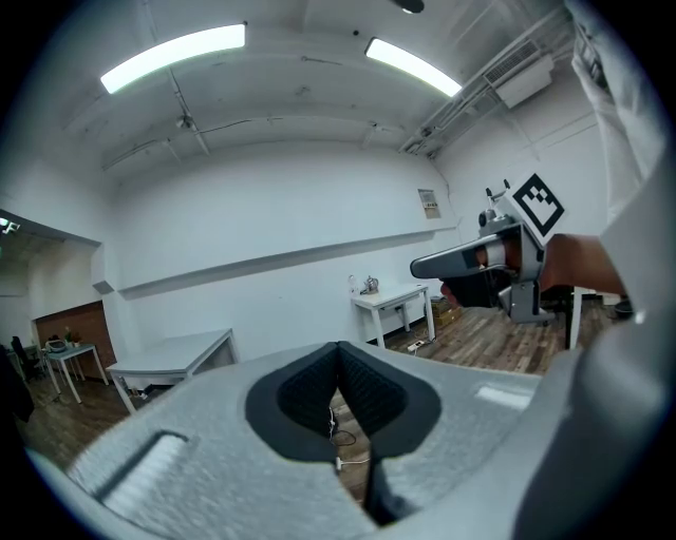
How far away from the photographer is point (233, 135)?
4.694 feet

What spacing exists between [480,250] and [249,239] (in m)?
1.873

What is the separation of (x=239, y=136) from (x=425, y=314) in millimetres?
3776

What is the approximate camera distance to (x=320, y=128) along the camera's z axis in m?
1.739

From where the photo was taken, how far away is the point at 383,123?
1795 millimetres

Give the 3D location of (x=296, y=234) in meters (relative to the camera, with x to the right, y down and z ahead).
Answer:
(-0.468, -0.366, 1.773)

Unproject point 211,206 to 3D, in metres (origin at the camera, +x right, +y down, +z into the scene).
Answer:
(-1.447, -0.699, 1.495)

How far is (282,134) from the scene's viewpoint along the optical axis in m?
1.684

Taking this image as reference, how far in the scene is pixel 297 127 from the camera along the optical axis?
5.362 feet

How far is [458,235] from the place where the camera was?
2.738m

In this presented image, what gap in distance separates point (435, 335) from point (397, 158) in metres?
2.891

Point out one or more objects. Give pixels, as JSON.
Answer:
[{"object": "cable", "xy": [339, 462]}]

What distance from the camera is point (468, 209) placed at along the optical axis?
7.910 feet

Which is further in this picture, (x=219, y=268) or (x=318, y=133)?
(x=318, y=133)

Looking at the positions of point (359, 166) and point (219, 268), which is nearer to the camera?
point (219, 268)

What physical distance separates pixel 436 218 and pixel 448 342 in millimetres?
2056

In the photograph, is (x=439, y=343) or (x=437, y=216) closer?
(x=439, y=343)

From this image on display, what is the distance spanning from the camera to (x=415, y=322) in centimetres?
233.9
